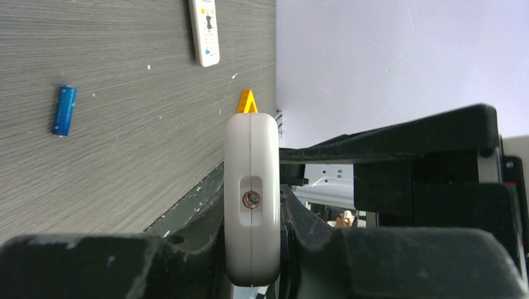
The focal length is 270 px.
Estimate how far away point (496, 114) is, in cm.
13.2
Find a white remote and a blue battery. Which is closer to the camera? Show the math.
White remote: pixel (204, 21), depth ~ 37.3 cm
Blue battery: pixel (68, 91), depth ~ 22.1 cm
Comparison: 22.1 < 37.3
Closer: blue battery
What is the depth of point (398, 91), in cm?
74.3
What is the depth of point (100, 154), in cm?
26.5
